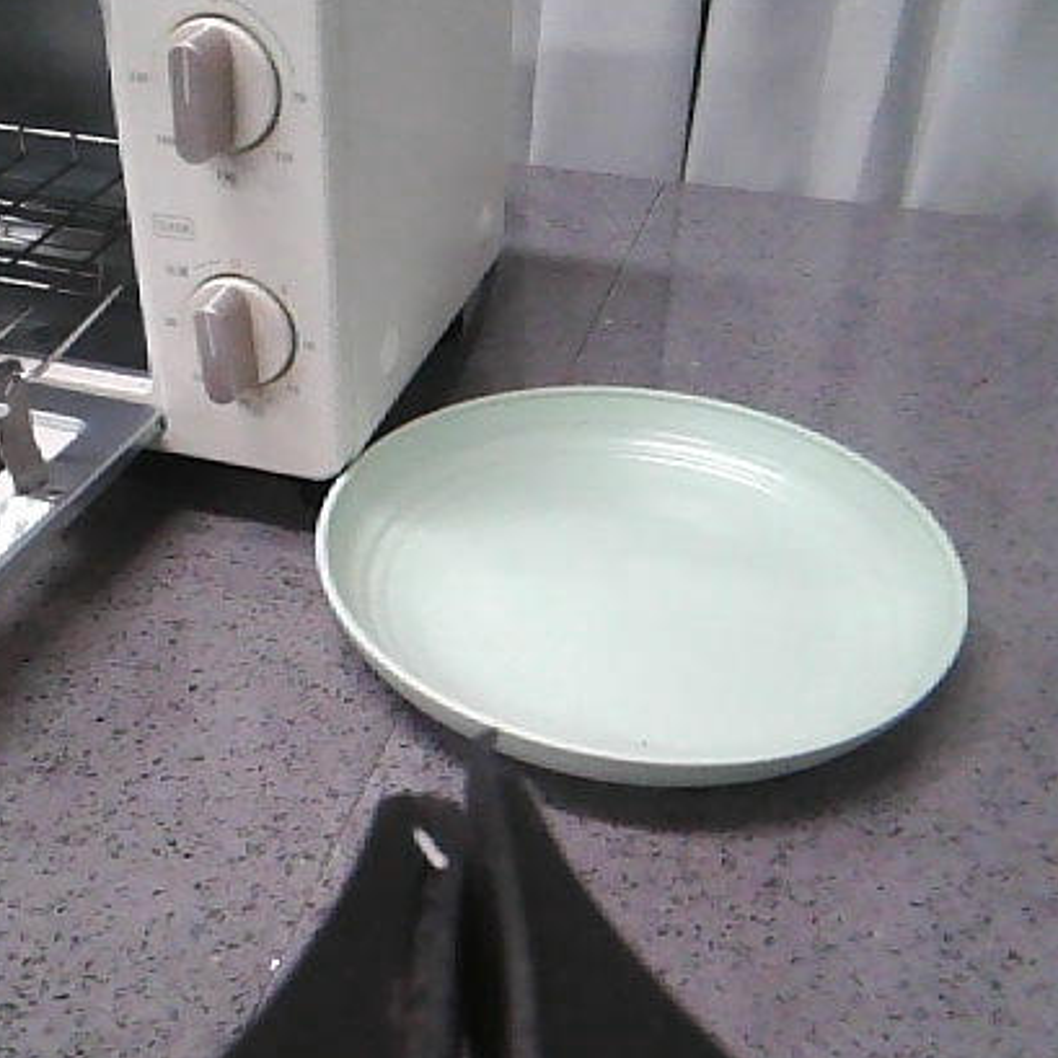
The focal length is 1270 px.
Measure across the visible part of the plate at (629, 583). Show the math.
Actual span: about 18.9 cm
Edge pixels: (324, 587), (966, 587)
Apparent span = 966 - 324 = 642 px
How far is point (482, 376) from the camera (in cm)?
54.0
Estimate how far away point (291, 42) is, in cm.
33.8
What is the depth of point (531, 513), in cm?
44.4
